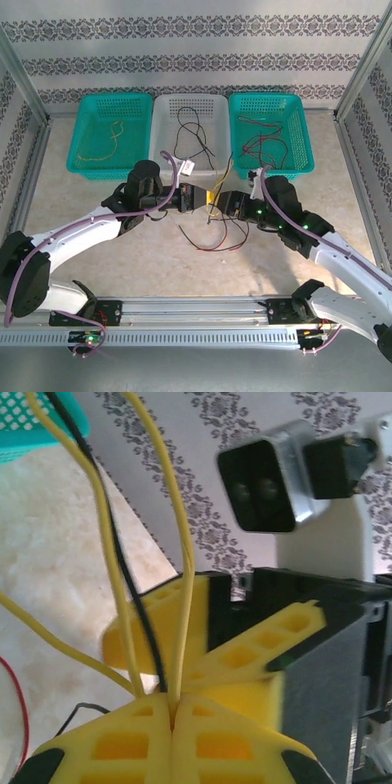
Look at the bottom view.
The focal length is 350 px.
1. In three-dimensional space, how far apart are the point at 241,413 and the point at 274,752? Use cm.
59 cm
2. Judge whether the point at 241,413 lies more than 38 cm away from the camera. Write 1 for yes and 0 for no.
1
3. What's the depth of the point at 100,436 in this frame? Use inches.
25 in
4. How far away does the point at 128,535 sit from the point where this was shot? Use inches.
22 in
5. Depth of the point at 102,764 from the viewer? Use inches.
2 in
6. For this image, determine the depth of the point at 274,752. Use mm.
65 mm
